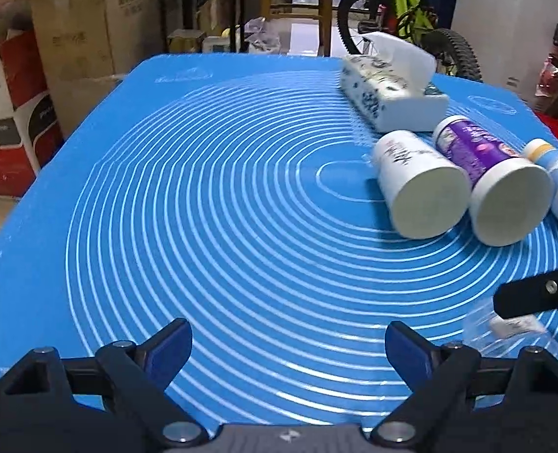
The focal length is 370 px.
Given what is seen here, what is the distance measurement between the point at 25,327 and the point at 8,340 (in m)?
0.017

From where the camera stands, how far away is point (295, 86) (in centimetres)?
47.1

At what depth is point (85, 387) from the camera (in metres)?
0.086

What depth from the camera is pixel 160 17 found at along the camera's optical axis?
0.689 metres

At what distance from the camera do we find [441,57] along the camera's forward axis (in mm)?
747

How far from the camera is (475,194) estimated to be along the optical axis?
247 millimetres

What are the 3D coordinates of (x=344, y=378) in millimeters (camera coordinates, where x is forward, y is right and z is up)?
(195, 37, -88)

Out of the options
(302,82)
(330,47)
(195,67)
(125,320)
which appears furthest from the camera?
(330,47)

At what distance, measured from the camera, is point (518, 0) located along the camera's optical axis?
919 millimetres

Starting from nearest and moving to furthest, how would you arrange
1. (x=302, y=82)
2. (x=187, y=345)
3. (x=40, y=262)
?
(x=187, y=345)
(x=40, y=262)
(x=302, y=82)

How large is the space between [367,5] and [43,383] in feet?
5.437

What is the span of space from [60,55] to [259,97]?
612mm

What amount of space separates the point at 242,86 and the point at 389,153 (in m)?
0.264

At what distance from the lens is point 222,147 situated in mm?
358

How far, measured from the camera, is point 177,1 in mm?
898

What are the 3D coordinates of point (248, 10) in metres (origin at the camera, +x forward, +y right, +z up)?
(1.652, -0.167, 1.123)

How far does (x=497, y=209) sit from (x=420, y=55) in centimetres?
19.4

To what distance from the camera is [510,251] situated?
26.7 centimetres

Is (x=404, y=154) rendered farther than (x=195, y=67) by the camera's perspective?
No

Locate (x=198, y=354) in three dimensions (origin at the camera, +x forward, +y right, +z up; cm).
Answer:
(20.4, -4.8, -7.5)

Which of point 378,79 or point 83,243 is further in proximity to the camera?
point 378,79

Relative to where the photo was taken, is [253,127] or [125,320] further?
[253,127]

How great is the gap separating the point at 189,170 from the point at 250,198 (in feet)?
0.232
